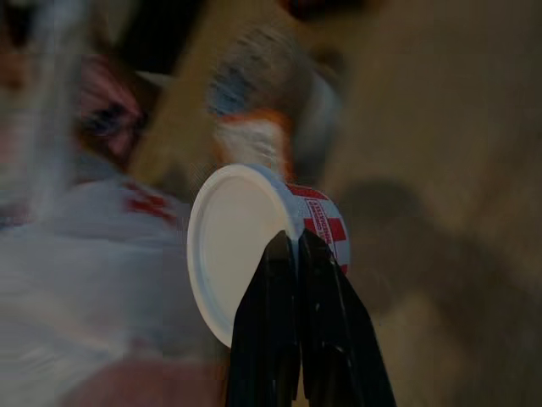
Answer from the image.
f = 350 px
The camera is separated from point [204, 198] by 149 millimetres.
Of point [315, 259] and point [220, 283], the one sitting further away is point [220, 283].
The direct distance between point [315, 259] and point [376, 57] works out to 176 millimetres.
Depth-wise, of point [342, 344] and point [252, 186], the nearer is point [342, 344].
